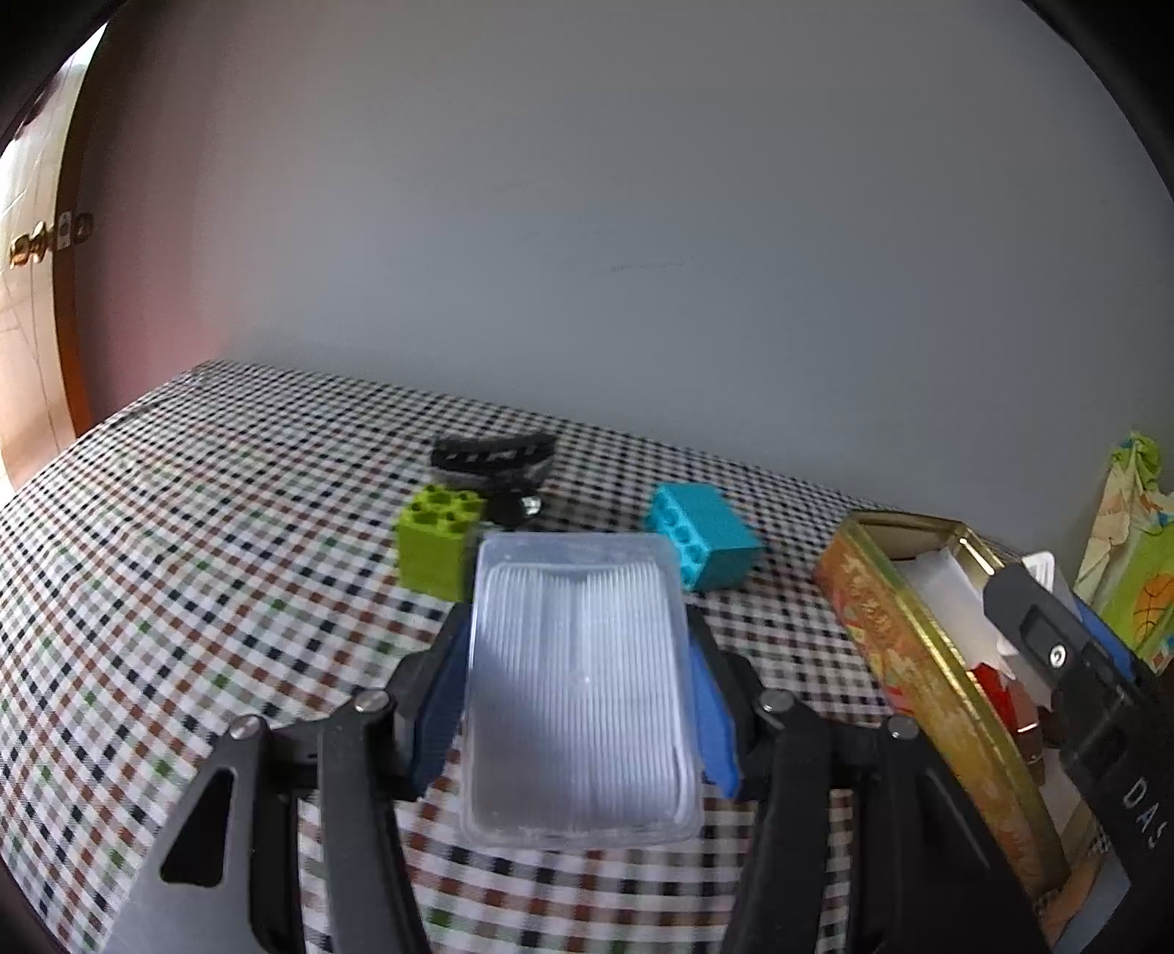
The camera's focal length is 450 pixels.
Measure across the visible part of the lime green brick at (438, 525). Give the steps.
Actual span ≈ 4.7 cm
Opposite edges: (427, 592), (445, 488)
Span in the image = √((445 - 427)² + (592 - 488)²) = 106 px
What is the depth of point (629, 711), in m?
0.09
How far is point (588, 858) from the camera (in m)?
0.11
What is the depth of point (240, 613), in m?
0.16
